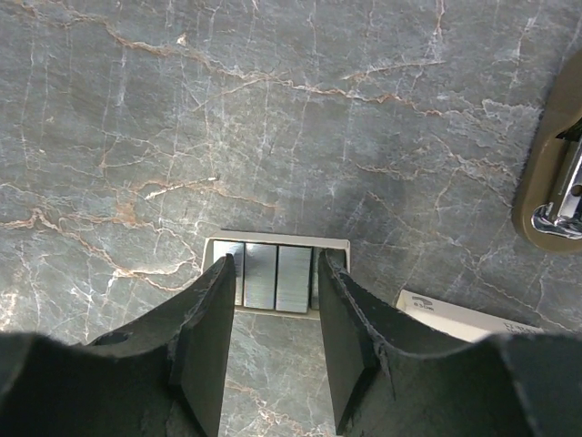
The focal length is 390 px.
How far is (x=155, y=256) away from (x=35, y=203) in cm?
6.3

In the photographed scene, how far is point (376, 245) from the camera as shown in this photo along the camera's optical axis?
15.7 cm

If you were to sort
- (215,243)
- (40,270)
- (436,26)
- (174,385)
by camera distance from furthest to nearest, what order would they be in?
(40,270)
(215,243)
(436,26)
(174,385)

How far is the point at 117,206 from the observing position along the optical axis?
0.17m

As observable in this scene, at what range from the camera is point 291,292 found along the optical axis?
0.524 feet

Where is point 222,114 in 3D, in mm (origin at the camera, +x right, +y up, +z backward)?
(-28, 42, -158)

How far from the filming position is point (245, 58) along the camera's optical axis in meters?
0.15

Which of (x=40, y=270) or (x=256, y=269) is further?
(x=40, y=270)

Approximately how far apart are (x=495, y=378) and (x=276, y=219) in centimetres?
13.0

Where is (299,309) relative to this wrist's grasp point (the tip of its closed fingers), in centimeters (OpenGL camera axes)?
(0.9, -2.0, -1.1)

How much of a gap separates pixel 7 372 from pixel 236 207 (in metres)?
0.13

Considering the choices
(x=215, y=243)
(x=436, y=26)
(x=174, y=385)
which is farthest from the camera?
(x=215, y=243)

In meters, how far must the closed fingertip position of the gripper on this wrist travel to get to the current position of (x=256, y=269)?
0.01

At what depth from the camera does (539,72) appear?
0.14 meters

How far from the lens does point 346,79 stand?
0.486ft

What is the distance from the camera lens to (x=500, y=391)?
1.32 inches

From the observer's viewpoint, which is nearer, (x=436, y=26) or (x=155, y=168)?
(x=436, y=26)

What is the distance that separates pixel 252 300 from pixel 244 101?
0.08 meters

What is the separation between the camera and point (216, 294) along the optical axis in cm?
10.3

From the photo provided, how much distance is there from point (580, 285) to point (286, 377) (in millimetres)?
121

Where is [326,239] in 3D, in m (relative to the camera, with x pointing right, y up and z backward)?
(0.014, -0.009, -0.158)

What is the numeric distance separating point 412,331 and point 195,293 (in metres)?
0.06

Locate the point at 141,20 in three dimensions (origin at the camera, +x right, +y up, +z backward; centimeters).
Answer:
(-6.0, 8.0, -15.6)

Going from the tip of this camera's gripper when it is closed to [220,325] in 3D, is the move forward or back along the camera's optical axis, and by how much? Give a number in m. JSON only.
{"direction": "back", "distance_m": 0.043}

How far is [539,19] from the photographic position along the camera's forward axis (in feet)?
0.44

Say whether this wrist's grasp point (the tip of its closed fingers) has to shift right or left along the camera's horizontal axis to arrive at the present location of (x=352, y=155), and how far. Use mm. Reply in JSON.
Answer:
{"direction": "right", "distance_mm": 29}

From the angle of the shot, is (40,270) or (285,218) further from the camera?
(40,270)
